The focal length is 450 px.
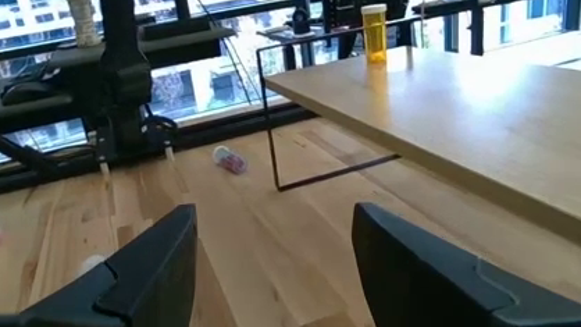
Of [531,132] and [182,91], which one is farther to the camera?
[182,91]

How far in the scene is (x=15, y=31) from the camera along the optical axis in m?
2.896

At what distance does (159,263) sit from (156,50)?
1.059 m

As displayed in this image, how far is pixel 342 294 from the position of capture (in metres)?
0.386

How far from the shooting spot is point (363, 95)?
39.7 centimetres

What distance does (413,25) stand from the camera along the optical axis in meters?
2.627

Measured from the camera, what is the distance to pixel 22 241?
51.9 cm

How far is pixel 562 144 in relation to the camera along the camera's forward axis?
10.23 inches

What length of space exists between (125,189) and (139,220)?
0.352 ft

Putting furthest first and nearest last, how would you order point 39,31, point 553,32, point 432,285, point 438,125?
1. point 553,32
2. point 39,31
3. point 438,125
4. point 432,285

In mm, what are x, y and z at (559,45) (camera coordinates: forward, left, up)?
(4005, -2252, 1002)

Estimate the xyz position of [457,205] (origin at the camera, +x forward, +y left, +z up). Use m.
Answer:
(0.501, -0.175, -0.044)

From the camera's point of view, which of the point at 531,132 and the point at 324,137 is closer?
the point at 531,132

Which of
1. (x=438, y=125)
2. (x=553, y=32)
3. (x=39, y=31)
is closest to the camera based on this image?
(x=438, y=125)

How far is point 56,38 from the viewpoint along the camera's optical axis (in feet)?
9.787

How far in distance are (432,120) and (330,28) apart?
2.194 meters

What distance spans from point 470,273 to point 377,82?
14.80 inches

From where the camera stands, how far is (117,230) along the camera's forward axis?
52.2 cm

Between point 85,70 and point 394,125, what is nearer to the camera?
point 394,125

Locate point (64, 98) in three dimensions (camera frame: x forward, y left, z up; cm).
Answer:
(99.8, 53.0, 15.3)

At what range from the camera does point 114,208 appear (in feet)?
1.899

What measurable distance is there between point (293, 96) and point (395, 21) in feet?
6.919

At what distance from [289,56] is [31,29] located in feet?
6.039
